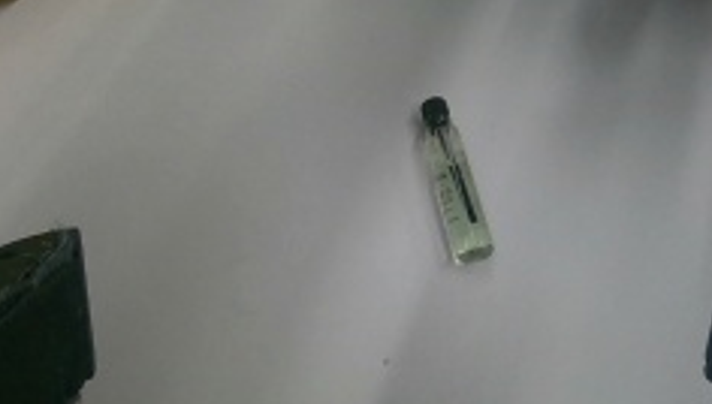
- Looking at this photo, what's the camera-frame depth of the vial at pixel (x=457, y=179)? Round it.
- 19 cm
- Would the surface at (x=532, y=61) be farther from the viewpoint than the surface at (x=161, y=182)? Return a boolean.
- true
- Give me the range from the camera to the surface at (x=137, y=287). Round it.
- 16 cm
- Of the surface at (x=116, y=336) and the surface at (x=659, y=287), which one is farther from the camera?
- the surface at (x=659, y=287)
